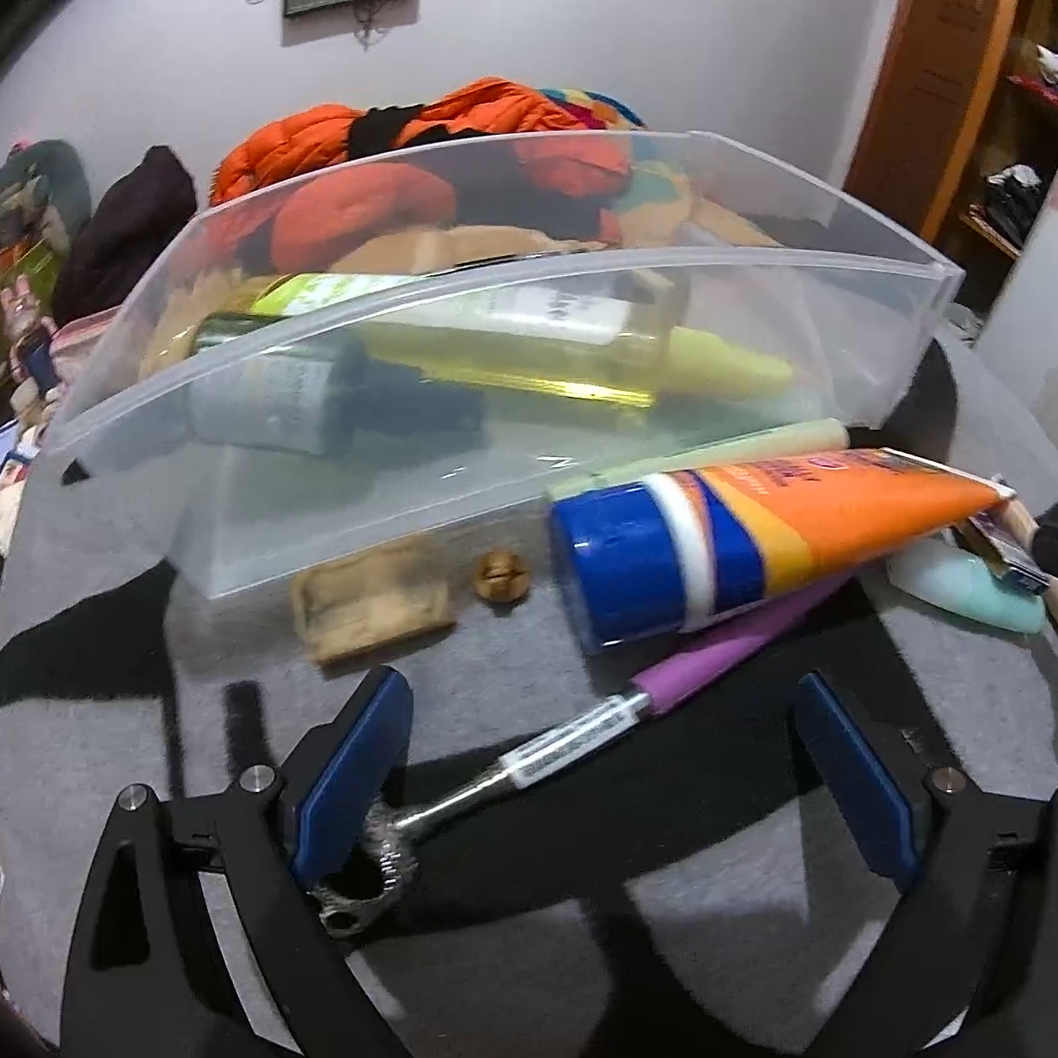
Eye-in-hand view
the brass screw near 502,573 vs the blue cap near 619,562 farther ... the brass screw
gripper opening for the brass screw near 502,573 ... 1.4 cm
distance from camera to the purple-handled paw-shaped opener near 556,753 ... 10.2 cm
depth to the yellow bottle near 523,364 ... 10.6 cm
